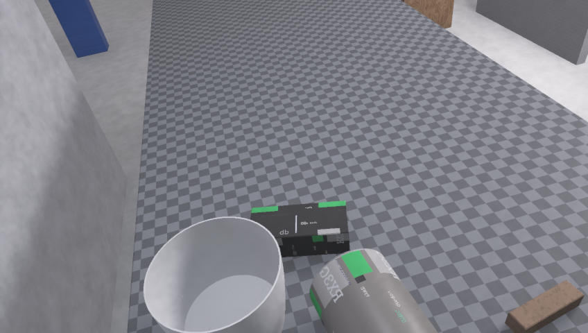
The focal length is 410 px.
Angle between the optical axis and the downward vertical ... 51 degrees
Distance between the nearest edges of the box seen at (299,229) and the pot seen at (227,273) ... 0.6 inches
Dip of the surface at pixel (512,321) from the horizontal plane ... 89 degrees
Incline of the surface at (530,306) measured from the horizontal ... 0 degrees
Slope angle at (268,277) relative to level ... 80 degrees
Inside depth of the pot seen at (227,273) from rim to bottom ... 3.0 inches
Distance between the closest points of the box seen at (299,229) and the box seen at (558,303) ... 5.9 inches
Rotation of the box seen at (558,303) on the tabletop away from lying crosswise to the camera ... 24 degrees
